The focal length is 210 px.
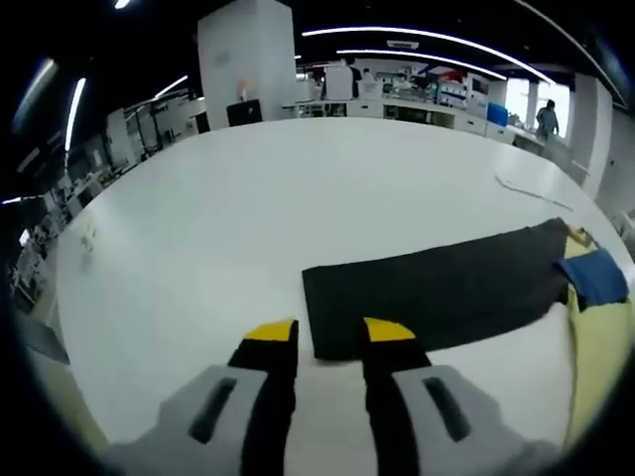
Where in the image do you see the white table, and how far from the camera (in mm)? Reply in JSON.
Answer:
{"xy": [249, 188], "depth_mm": 338}

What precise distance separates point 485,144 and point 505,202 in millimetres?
538

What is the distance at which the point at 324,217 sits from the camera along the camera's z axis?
10.05 inches

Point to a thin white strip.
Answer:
(526, 190)

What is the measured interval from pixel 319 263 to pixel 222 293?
0.323 feet

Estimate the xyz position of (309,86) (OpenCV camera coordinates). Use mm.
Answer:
(-193, -1613, 1888)

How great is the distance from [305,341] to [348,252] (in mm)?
99

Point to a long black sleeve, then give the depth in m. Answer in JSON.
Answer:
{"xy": [437, 293], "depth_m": 0.160}

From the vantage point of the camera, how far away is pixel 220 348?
131 mm

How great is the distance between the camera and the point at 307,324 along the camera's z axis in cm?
15.0

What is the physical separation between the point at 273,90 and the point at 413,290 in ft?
8.758

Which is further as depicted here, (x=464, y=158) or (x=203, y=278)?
(x=464, y=158)

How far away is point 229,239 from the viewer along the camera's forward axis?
0.770 feet

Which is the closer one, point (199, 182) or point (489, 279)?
point (489, 279)

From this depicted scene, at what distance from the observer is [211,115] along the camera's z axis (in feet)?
6.835

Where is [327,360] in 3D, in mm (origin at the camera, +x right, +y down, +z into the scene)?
(1, 88, 126)

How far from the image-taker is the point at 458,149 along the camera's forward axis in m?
0.493

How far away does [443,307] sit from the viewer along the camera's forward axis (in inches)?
5.82

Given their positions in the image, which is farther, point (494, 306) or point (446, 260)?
point (446, 260)

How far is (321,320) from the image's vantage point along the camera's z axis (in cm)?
15.1
